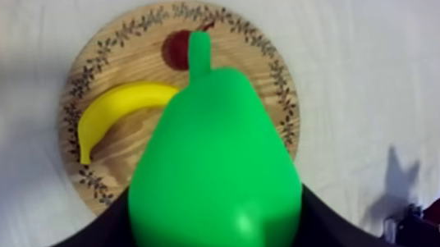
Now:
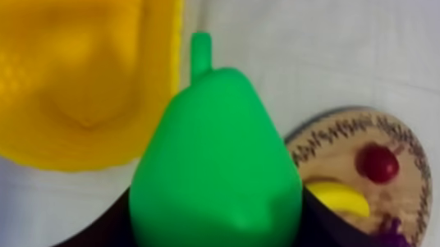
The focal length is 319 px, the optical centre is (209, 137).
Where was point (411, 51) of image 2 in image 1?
out of view
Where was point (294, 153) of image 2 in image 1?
[86, 69]
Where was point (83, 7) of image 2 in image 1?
out of view
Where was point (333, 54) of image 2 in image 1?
out of view
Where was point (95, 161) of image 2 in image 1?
out of view
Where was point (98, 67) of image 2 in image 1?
out of view
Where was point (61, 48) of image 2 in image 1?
out of view
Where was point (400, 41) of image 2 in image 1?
out of view
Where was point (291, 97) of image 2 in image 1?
[74, 20]
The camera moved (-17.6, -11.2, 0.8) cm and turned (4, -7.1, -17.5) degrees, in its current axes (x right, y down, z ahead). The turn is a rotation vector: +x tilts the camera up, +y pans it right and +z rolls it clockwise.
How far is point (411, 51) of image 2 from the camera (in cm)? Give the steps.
Match in image 1: out of view, so can't triangulate
Depth ≈ 40.1 cm
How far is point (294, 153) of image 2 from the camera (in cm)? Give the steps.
Match in image 1: (86, 69)
Lens distortion: too large to triangulate
Depth ≈ 37.1 cm
